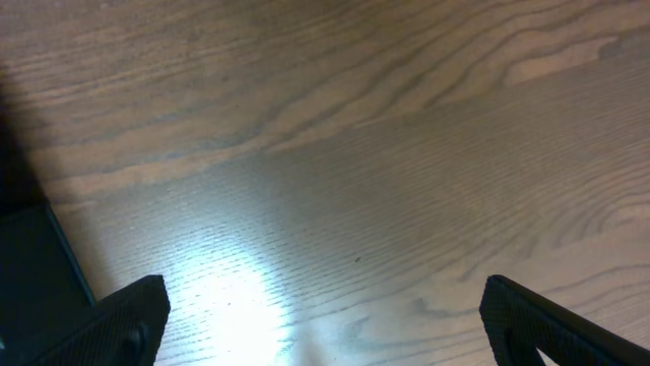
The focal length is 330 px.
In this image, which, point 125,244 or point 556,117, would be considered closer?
point 125,244

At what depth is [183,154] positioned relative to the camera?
0.263 m

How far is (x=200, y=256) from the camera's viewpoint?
0.923ft

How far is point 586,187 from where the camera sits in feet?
1.110

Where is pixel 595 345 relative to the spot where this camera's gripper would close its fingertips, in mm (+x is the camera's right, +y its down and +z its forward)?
(49, -6, -37)

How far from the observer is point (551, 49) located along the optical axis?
30.1 cm

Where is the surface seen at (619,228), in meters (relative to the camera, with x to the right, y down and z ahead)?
(0.324, 0.051, 0.356)

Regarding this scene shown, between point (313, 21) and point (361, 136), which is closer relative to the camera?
point (313, 21)

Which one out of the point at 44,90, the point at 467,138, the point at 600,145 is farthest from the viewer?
the point at 600,145

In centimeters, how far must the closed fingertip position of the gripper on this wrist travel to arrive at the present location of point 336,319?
24.2

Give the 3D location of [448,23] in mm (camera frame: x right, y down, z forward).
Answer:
(108, -135, 280)

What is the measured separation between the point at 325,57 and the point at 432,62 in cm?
9.4

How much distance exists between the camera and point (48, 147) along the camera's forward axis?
0.245 meters

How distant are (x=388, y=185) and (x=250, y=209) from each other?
12.4 cm

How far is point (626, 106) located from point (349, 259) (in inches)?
12.46

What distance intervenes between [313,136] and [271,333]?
0.612 ft

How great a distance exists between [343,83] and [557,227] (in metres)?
0.270

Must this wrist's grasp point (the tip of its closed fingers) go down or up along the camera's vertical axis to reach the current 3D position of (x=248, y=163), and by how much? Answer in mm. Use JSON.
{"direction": "up", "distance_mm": 50}

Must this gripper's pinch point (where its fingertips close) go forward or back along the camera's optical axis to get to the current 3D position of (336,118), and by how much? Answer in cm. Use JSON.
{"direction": "forward", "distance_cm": 18.4}

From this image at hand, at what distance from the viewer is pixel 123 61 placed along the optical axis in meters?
0.243

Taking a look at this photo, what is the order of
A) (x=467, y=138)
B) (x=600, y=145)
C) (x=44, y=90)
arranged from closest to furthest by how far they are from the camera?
1. (x=44, y=90)
2. (x=467, y=138)
3. (x=600, y=145)

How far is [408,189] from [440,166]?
0.120 feet

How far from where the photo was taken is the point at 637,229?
0.361m

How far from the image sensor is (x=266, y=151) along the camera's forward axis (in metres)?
0.274

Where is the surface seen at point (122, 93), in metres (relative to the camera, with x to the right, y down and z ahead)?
(-0.151, -0.067, 0.247)

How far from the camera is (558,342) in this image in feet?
0.215

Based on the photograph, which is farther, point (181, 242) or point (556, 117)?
point (556, 117)
